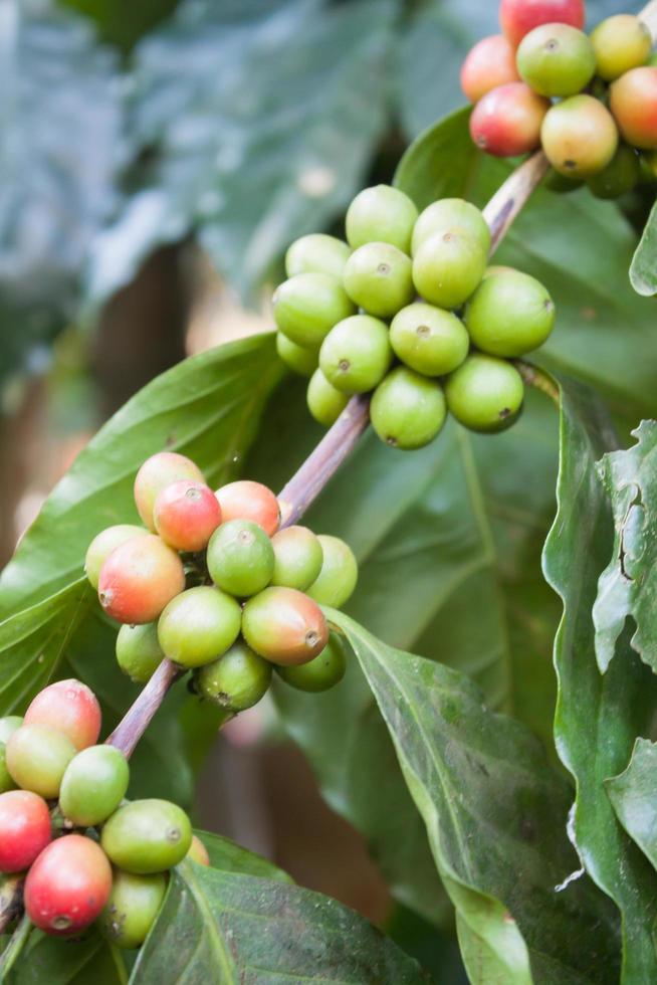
the unripe coffee cherry at (67, 885) z distance from camera: 9.6 in
the green coffee berry at (147, 836) distance from viewpoint: 9.9 in
depth separation the cluster of coffee berries at (404, 328) to pixel (369, 495): 3.7 in
